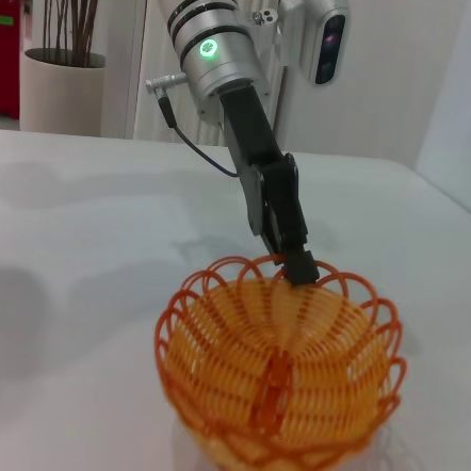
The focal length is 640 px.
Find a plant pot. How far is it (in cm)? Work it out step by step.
Location: (61, 97)
Edges: (20, 89), (103, 94)
Size in the image = sqrt((103 - 20)^2 + (94 - 89)^2) = 83 px
Physical size: about 28.5 cm
Depth = focal length * physical size / size in the image = 640 * 28.5 / 83 = 219.8 cm
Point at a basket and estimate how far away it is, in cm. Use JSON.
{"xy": [281, 375], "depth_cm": 40.5}
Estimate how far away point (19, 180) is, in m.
0.691
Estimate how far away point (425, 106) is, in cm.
91.3
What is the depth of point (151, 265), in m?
0.554
